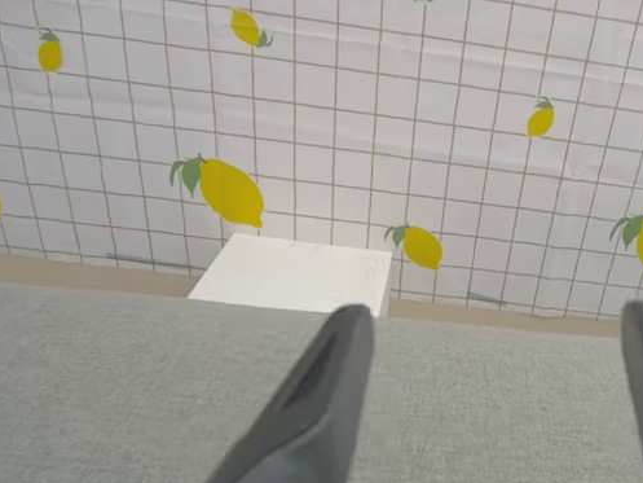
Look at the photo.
**Depth estimate for pixel column 177, row 399, please. I need it in cm. Roughly is fine.**
31cm from the camera.

**Depth estimate for pixel column 84, row 348, please. I need it in cm. Roughly is fine.**
34cm from the camera.

**Depth estimate for pixel column 101, row 271, please. I need it in cm. Roughly is fine.**
96cm from the camera.

**Depth estimate for pixel column 86, row 482, please. I need it in cm. Roughly is fine.**
26cm from the camera.

**Depth estimate for pixel column 457, row 56, please. I need it in cm. Roughly is fine.**
74cm from the camera.

**Depth estimate for pixel column 12, row 171, please. I need it in cm. Roughly is fine.**
92cm from the camera.

